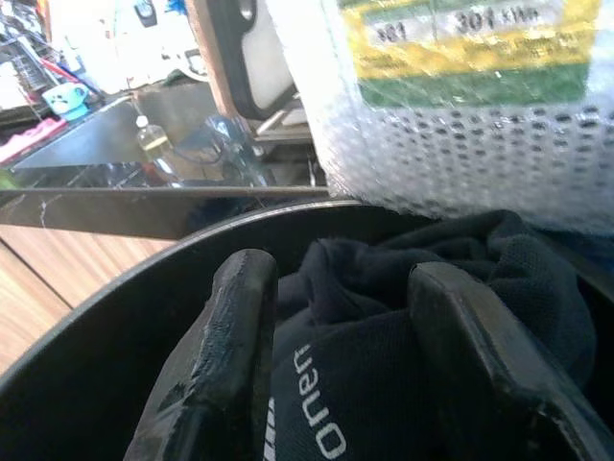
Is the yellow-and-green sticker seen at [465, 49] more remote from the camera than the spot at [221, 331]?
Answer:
yes
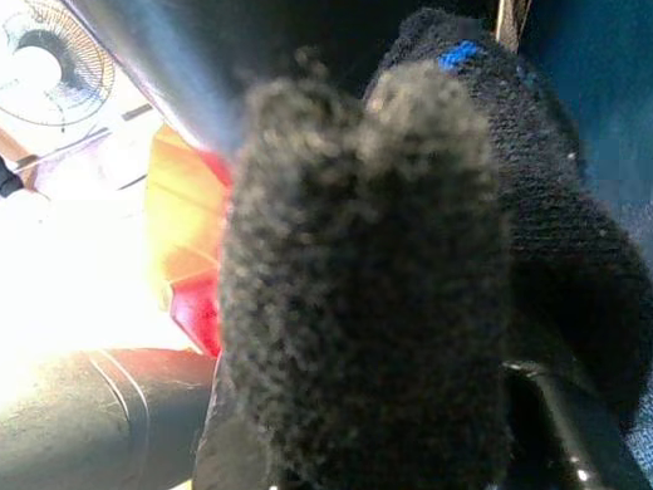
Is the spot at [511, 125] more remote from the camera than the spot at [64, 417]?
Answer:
no
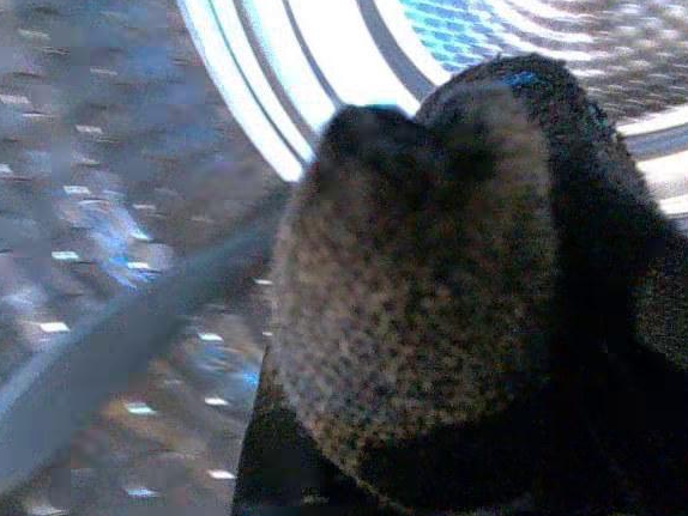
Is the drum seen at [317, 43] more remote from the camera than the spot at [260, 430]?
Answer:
yes
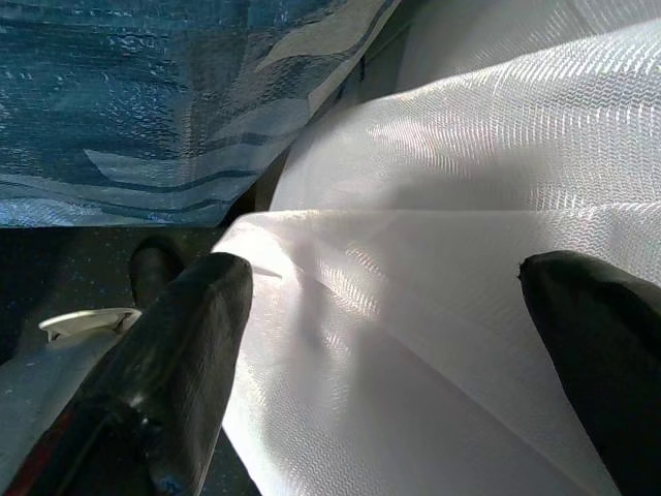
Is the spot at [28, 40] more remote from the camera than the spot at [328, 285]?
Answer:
no
